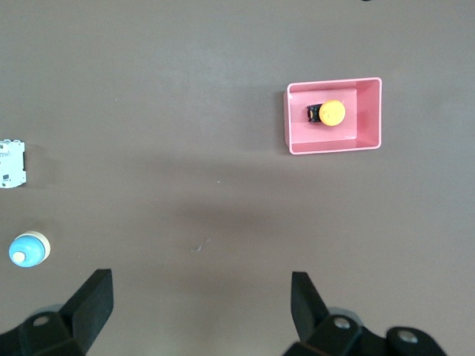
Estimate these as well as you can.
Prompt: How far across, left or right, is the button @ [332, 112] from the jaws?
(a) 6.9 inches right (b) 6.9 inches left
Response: (a)

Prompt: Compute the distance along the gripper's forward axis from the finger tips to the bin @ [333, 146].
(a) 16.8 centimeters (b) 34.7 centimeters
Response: (b)

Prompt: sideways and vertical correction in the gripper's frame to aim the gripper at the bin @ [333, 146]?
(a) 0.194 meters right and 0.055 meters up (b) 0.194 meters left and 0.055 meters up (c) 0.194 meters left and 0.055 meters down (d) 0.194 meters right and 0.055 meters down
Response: (a)

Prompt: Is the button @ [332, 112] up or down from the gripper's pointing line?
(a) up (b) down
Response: (a)

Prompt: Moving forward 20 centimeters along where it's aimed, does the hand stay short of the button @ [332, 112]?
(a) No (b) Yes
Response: (b)

